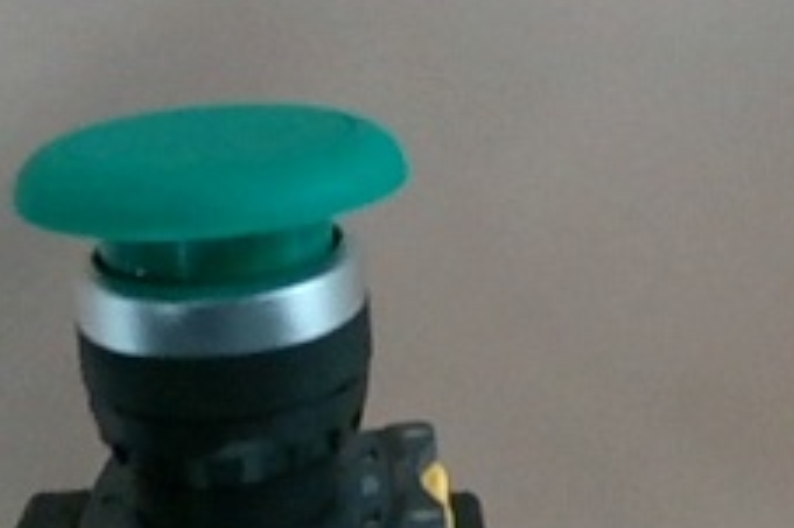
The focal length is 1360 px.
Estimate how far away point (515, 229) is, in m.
0.34
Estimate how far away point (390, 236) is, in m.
0.34
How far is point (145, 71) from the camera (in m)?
0.33
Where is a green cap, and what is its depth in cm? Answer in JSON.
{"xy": [211, 176], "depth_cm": 13.1}
